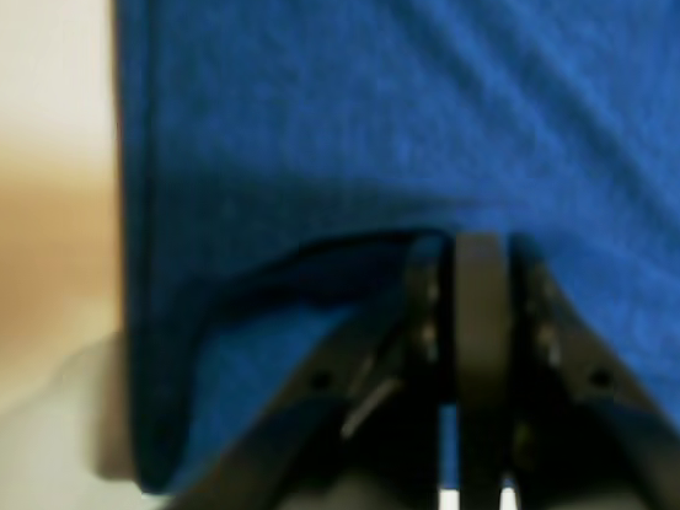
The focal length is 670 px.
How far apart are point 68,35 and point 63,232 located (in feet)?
0.13

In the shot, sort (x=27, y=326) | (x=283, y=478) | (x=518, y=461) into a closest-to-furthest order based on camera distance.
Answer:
1. (x=283, y=478)
2. (x=518, y=461)
3. (x=27, y=326)

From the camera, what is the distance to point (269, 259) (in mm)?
165

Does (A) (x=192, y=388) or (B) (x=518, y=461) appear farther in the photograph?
(A) (x=192, y=388)

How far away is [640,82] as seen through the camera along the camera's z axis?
20.8 centimetres

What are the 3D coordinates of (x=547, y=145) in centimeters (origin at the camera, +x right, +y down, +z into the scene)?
(6.2, -3.3, 19.5)

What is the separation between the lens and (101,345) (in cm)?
15.2

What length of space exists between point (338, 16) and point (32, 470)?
0.402ft

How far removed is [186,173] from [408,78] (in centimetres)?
6.2

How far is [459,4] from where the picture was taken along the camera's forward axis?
184mm

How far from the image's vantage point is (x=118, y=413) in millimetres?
153

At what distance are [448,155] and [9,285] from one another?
106mm

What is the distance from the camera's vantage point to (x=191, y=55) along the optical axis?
0.16 m

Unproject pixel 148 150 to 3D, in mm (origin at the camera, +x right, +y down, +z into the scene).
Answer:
(-40, -22, 157)

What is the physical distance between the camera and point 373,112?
17.6cm

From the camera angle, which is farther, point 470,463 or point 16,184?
point 16,184

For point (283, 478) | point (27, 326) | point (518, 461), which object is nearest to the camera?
point (283, 478)

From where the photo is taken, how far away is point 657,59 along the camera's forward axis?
0.692 feet

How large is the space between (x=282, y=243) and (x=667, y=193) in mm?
131

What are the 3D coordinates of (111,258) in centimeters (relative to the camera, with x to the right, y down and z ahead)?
(-4.7, 0.1, 15.4)

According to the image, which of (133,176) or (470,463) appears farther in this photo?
(133,176)

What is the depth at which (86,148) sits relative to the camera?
0.501ft

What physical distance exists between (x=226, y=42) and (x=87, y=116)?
0.112 ft
